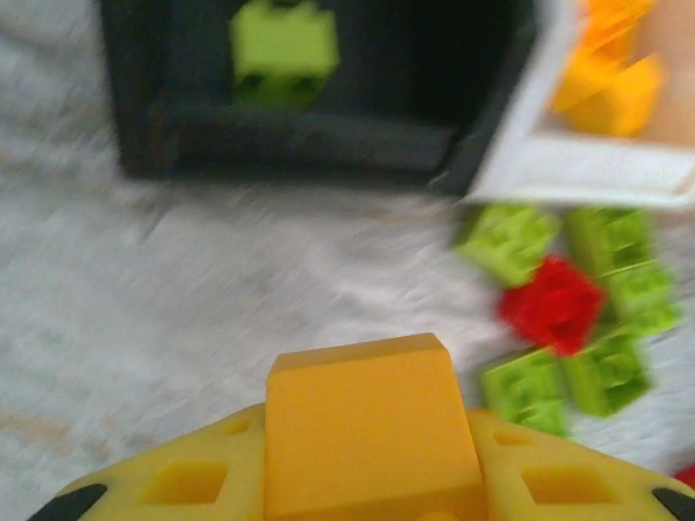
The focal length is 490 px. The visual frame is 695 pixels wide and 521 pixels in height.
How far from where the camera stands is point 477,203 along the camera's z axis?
214 millimetres

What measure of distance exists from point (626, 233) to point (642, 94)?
6.2 cm

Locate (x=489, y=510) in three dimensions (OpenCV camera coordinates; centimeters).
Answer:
(1.9, 3.3, 6.4)

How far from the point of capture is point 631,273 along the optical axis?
0.696 feet

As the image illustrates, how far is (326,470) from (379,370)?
0.061 ft

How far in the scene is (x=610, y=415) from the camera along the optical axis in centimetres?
19.8

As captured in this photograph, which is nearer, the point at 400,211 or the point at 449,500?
the point at 449,500

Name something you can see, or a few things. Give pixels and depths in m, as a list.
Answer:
- black bin (305, 148): 0.156 m
- orange-yellow brick (363, 417): 0.076 m
- white bin (588, 164): 0.185 m

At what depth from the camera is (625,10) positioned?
195 mm

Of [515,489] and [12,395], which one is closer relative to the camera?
[515,489]

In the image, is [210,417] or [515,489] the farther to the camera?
[210,417]

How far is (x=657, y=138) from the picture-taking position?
0.731 feet

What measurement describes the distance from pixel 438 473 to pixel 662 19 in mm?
251

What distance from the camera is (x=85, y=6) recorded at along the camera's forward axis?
6.98 inches

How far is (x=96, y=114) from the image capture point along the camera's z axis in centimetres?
17.4

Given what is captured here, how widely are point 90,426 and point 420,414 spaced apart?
0.133 meters

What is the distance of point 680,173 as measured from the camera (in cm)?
20.1

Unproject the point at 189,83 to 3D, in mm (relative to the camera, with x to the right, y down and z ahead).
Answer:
(-59, -66, 182)
